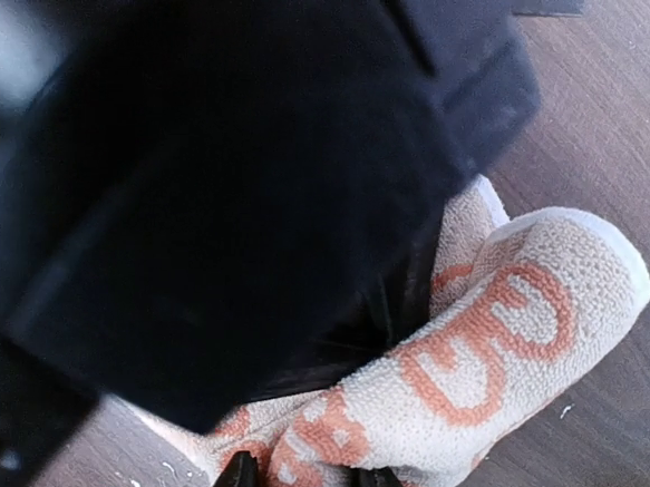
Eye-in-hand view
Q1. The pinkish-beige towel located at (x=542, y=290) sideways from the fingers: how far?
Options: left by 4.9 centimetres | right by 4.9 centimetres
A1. right by 4.9 centimetres

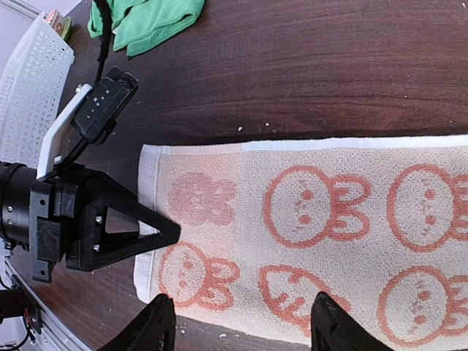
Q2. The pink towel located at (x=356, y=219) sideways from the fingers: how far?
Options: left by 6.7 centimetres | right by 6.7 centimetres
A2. right by 6.7 centimetres

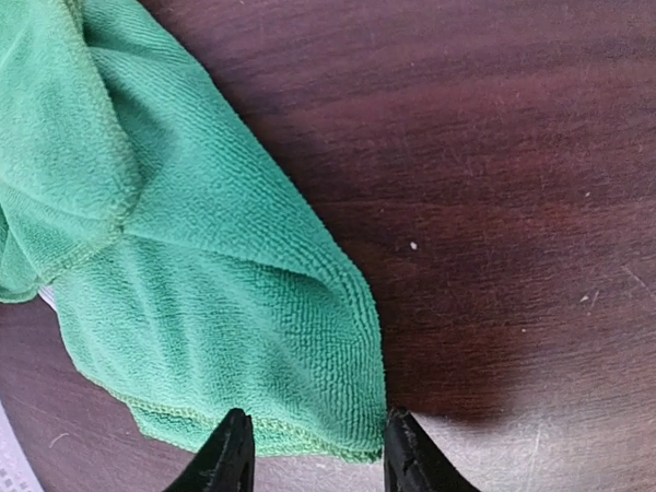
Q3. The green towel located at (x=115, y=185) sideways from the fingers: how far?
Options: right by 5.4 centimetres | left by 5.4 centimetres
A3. left by 5.4 centimetres

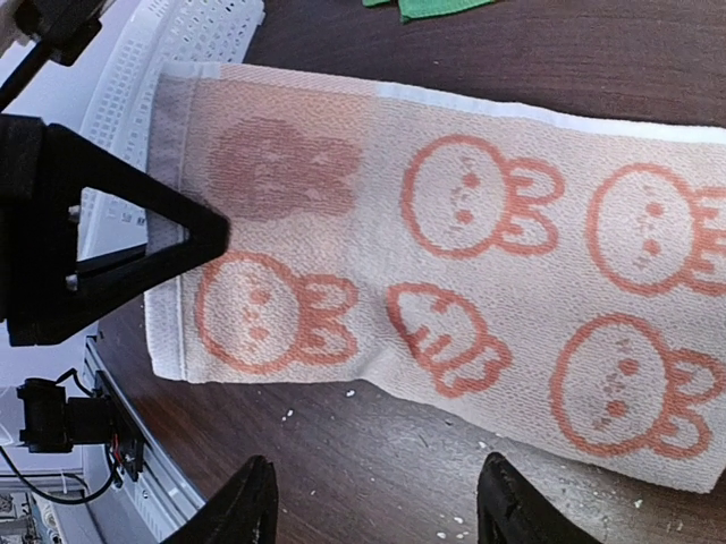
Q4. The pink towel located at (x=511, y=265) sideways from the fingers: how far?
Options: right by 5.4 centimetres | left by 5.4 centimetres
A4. right by 5.4 centimetres

